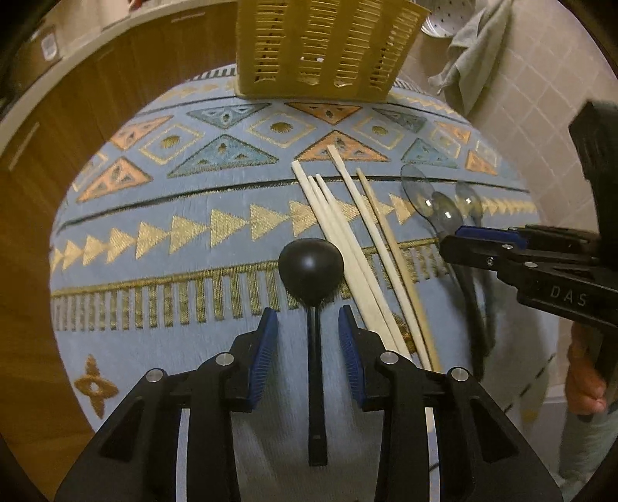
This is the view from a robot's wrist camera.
- Estimate depth: the spot at (x=381, y=318).
- 13.8 cm
- Say the depth of the spot at (x=431, y=70).
- 49.0 cm
- What's the distance from my viewpoint to the spot at (x=337, y=457)?
- 10.3 cm
- Tell me the distance from the viewpoint to the spot at (x=341, y=72).
- 19.3 cm
